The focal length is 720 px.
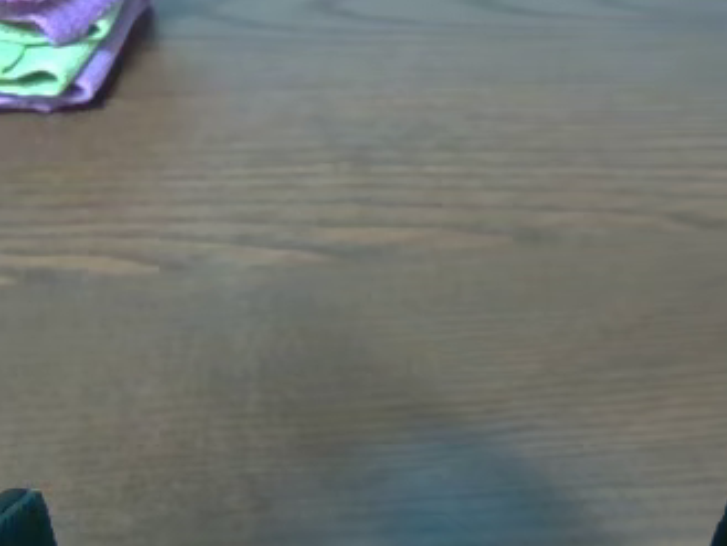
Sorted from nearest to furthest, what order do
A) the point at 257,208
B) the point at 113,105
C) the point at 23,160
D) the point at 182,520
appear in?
the point at 182,520
the point at 257,208
the point at 23,160
the point at 113,105

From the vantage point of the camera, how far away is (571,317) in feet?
0.986

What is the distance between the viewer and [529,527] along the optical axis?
23.6 centimetres

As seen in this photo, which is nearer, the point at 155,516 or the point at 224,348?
the point at 155,516

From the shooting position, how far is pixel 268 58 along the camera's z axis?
0.446m

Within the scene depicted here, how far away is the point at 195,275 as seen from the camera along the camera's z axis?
1.032 feet

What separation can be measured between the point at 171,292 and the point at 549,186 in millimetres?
191

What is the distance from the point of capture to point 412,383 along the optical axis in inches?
10.86

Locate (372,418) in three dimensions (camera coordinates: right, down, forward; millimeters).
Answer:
(3, 54, 264)

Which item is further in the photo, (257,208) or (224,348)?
(257,208)

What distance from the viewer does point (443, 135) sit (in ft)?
1.279

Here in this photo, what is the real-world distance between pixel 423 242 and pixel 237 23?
0.238 meters

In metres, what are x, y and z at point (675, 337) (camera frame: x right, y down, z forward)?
(0.129, 0.027, 0.293)

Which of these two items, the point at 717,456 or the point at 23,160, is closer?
the point at 717,456

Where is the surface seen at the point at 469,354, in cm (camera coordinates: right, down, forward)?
(4.2, 3.3, 28.6)

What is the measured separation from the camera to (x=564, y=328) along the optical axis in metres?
0.296

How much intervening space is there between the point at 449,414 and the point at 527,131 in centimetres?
19.2

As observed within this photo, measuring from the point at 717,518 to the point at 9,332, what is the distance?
0.899ft

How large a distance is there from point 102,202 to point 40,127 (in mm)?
78

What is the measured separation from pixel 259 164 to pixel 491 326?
0.151m

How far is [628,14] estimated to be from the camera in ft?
1.626

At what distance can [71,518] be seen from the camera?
23.7cm

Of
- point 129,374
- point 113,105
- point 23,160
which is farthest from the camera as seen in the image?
point 113,105
